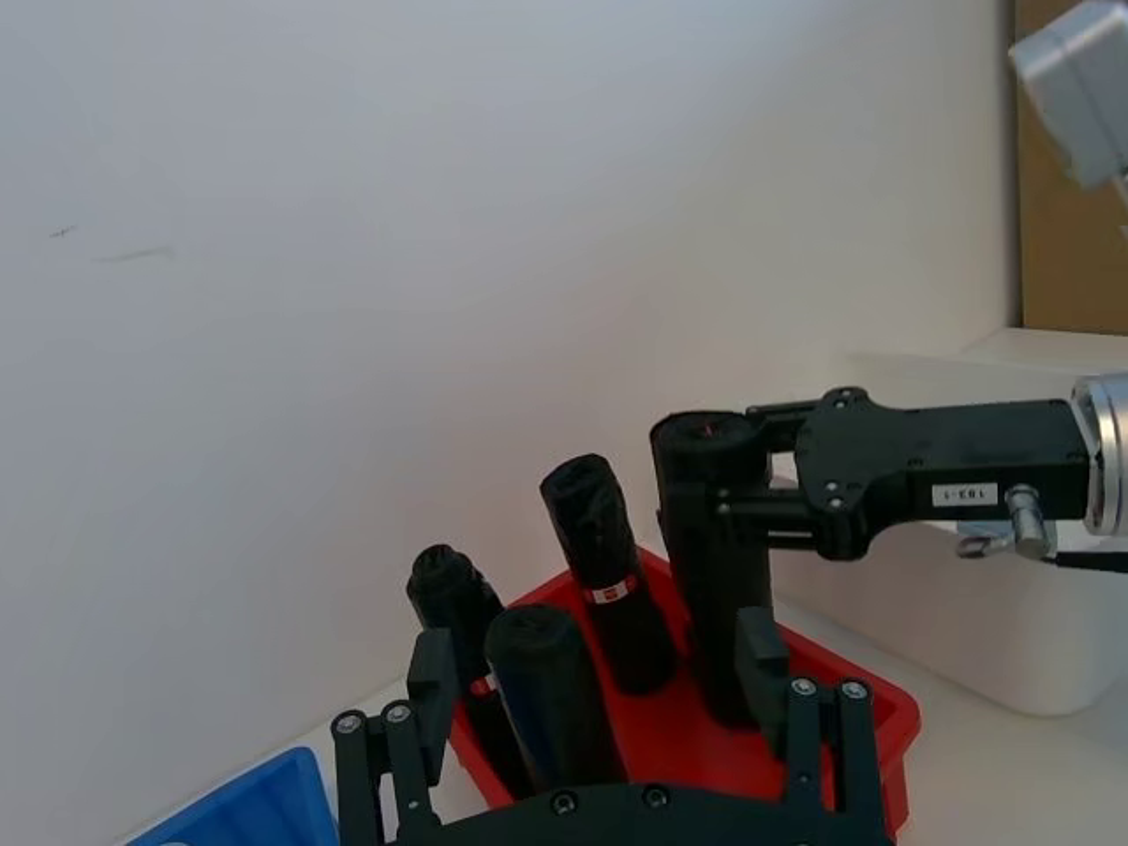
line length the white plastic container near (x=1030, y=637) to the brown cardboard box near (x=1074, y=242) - 23.7 in
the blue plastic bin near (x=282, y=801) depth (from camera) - 15.3 in
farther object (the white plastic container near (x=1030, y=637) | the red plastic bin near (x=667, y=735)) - The red plastic bin
